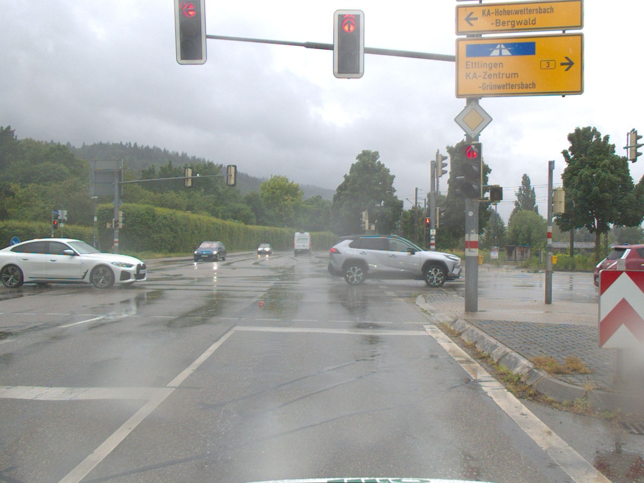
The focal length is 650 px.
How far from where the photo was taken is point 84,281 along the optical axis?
19.7 metres

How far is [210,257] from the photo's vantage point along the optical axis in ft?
163

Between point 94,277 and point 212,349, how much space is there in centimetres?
1197

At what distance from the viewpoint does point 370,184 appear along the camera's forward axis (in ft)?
200

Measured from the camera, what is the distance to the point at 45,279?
782 inches

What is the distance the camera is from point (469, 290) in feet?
22.5

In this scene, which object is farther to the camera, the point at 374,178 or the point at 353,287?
the point at 374,178

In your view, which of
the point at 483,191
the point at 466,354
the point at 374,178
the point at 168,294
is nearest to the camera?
the point at 466,354

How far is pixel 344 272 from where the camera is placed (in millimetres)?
22092

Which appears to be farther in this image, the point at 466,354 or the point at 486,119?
the point at 486,119

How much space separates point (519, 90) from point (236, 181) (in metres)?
31.5

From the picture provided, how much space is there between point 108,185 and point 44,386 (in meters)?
40.2

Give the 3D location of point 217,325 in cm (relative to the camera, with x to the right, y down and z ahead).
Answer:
(-183, 140, 1141)

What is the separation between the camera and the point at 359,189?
59438 millimetres

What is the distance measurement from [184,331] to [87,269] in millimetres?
10011

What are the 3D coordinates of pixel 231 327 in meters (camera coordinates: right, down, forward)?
(-1.56, 1.42, 11.29)

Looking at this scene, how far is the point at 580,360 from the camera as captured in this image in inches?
258

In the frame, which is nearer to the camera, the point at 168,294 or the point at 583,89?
the point at 583,89

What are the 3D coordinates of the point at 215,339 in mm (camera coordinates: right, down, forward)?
(-1601, 1415, 9858)

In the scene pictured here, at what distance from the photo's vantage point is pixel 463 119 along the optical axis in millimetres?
13809

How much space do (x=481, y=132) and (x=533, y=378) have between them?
800cm

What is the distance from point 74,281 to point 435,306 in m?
11.1

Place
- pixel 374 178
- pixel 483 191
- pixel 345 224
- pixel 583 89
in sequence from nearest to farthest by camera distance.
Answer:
pixel 583 89, pixel 483 191, pixel 374 178, pixel 345 224
